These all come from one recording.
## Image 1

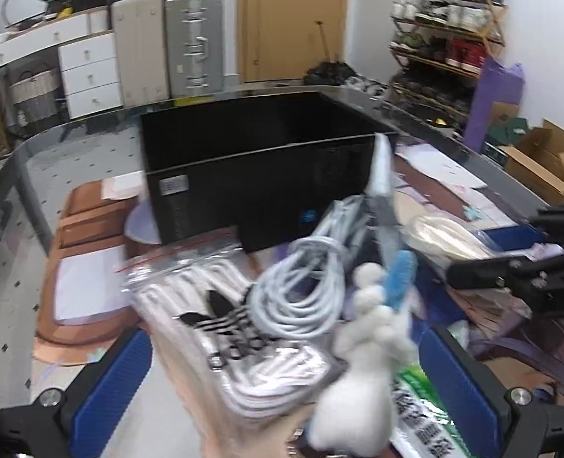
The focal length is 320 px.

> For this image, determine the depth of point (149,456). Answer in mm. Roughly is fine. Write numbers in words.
one hundred seven millimetres
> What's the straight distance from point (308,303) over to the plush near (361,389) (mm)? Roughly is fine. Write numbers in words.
fifty millimetres
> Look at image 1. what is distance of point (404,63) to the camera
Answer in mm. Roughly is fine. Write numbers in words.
one thousand seven hundred ninety-one millimetres
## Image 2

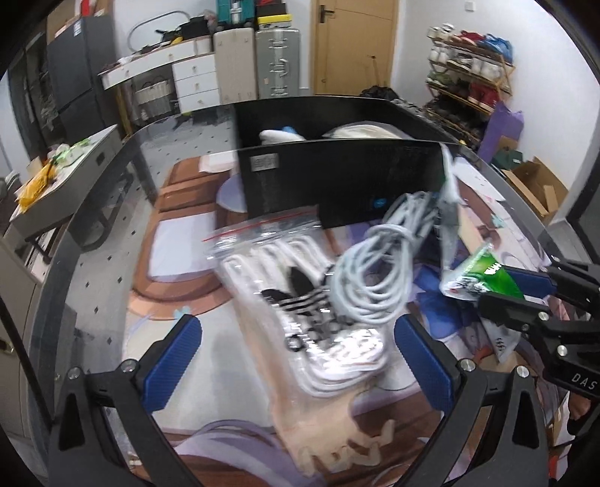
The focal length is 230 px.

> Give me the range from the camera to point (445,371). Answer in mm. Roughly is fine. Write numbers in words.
sixty-three millimetres
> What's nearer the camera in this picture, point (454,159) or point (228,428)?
point (228,428)
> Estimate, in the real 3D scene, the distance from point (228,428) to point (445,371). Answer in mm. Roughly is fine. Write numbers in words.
one hundred five millimetres
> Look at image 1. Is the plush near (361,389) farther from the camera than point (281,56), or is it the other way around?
point (281,56)
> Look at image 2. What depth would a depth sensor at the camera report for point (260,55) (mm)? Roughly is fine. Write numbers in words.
one thousand two hundred seventy-five millimetres
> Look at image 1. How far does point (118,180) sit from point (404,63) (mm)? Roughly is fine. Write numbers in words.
two thousand sixty-six millimetres
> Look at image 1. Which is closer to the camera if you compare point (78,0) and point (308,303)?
point (308,303)
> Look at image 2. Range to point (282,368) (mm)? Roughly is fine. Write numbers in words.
one hundred eleven millimetres
